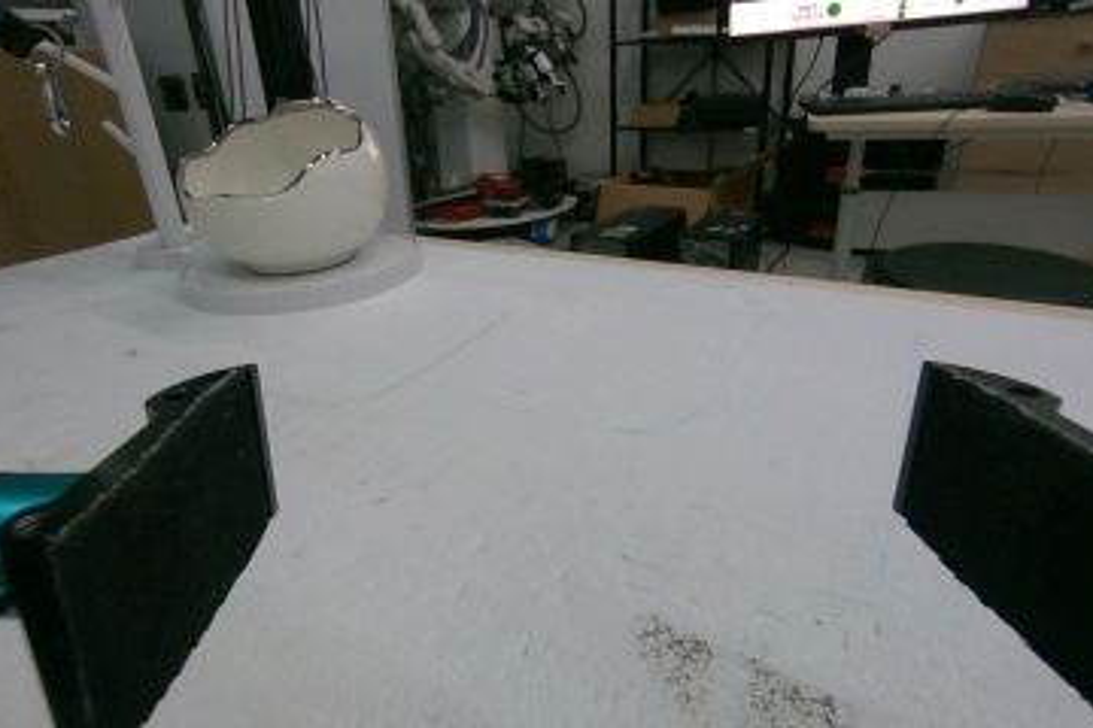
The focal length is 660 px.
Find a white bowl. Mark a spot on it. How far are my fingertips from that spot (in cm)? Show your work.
Where the fingertips would meet: at (564, 401), depth ≈ 11.2 cm
White bowl: at (247, 177), depth ≈ 47.4 cm
Forward = object depth - fingertip depth = 47.4 - 11.2 = 36.2 cm
Right of the fingertips ≈ -19.9 cm
Down from the fingertips ≈ -14.0 cm
Distance = √(forward² + right² + down²) = √(36.2² + (-19.9)² + (-14.0)²) = 43.6 cm
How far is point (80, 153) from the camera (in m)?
1.732
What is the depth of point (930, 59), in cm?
228.9
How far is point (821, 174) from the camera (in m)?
2.567
